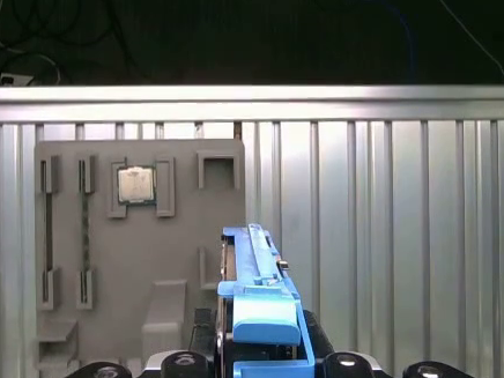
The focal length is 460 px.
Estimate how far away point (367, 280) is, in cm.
47.5
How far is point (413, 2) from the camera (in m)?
1.320
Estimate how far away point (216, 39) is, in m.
1.289
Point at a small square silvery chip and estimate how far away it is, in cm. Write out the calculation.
Pixel: (136, 180)
Edges: (118, 184), (154, 184)
Span in the image = 154 − 118 = 36 px
Real span ≈ 3.4 cm
Distance from the camera = focal length × real span ÷ span in the image = 460 × 3.4 ÷ 36 = 43.4 cm
